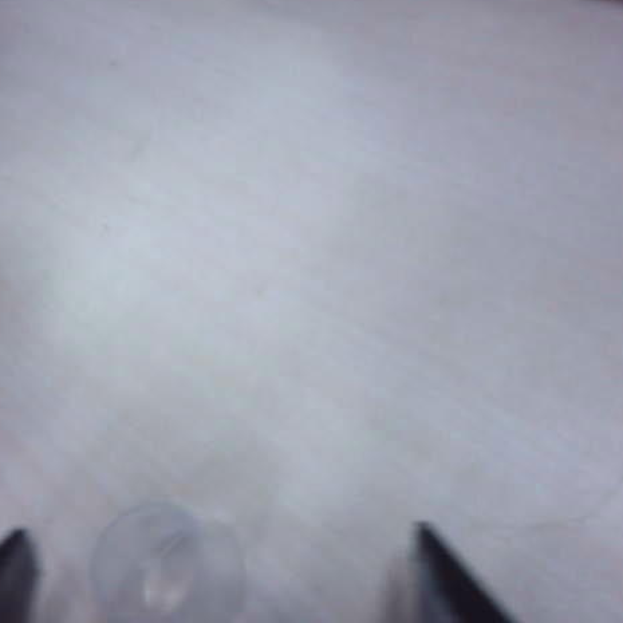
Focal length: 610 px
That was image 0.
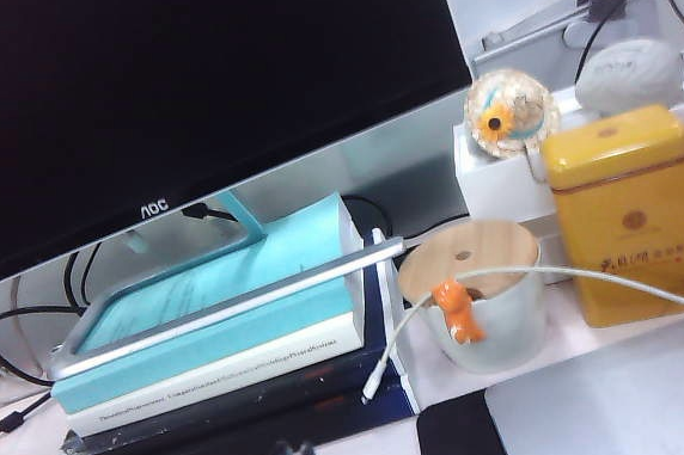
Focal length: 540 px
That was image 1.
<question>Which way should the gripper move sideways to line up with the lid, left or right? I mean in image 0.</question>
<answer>left</answer>
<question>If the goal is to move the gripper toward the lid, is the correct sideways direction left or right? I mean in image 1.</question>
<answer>right</answer>
